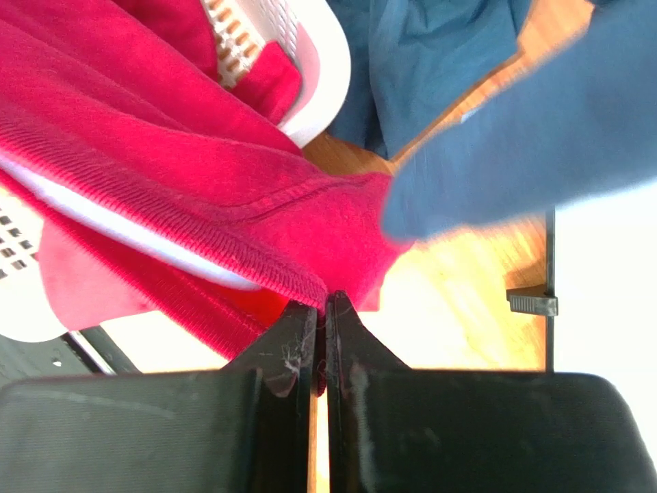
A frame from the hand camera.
How far does the camera sit from the spot at (190, 86) in mm?
219 mm.
How far is the spot at (358, 90) to the spot at (623, 224) in mm?
183 mm.
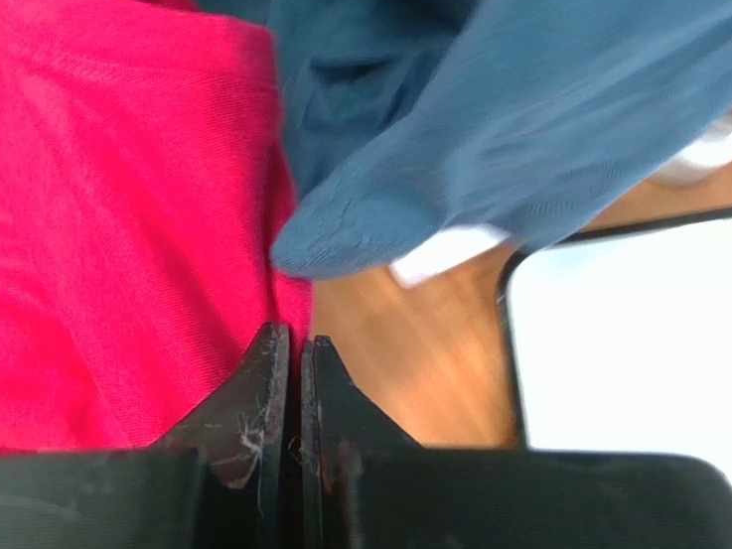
How far does the camera sit from the spot at (577, 324) in mm?
297 mm.
How far is the spot at (577, 324) to the spot at (497, 311) in mm?
49 mm.
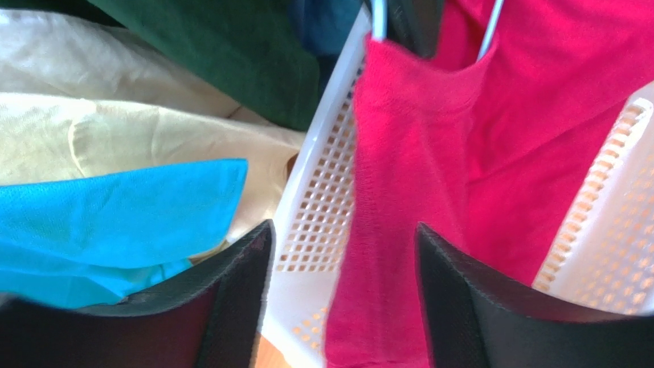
How far does the camera sit from the spot at (264, 258) in mm?
138 mm.
How far is the spot at (93, 10) to the spot at (584, 268) in mm?
402 mm.
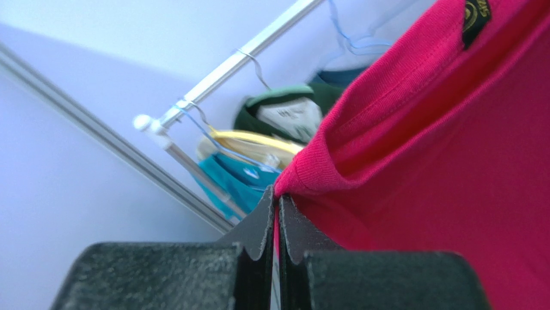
How far does the camera sit from the spot at (202, 23) in mm?
585 mm.
How far is the spot at (202, 23) to the spot at (43, 150) in mm?
393 mm.
